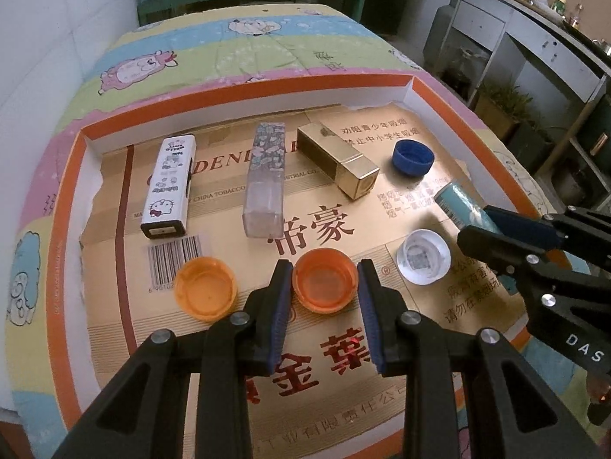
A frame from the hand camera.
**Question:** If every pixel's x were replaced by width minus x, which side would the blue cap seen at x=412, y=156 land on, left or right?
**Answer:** left

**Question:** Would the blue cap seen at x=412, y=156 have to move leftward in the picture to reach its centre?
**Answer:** yes

